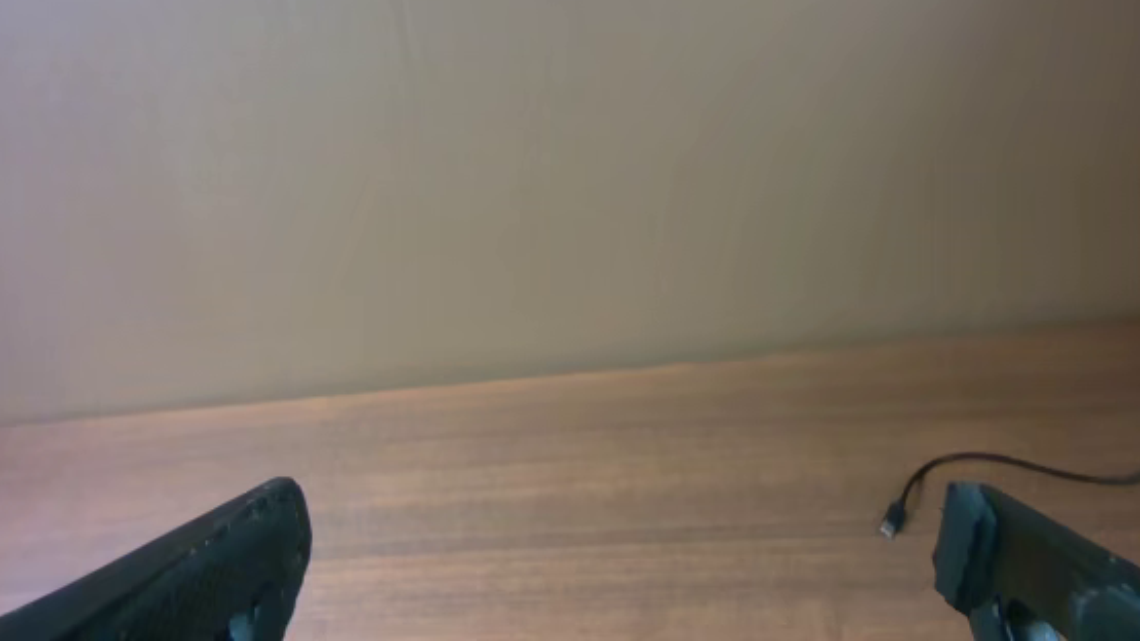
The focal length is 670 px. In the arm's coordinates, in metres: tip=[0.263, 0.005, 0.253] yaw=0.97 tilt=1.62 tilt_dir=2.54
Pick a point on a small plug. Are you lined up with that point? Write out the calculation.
Small plug: at (894, 518)
Going straight down, the gripper lands: below the picture
Gap right in the picture ≈ 0.133 m
Gap up in the picture ≈ 0.267 m
Picture right, in the arm's axes = (cos(yaw), sin(yaw)) = (cos(0.97), sin(0.97)) = (0.565, 0.825)
Picture up, in the arm's axes = (-sin(yaw), cos(yaw)) = (-0.825, 0.565)
Move = gap right · picture right + gap up · picture up = 0.133 · (0.565, 0.825) + 0.267 · (-0.825, 0.565) = (-0.145, 0.261) m
Target = tip + move = (0.263, 0.005) + (-0.145, 0.261) = (0.118, 0.266) m
Distance to move = √((-0.145)² + 0.261²) = 0.299 m
Lined up (within 0.02 m)? 0.299 ≥ 0.02, so no
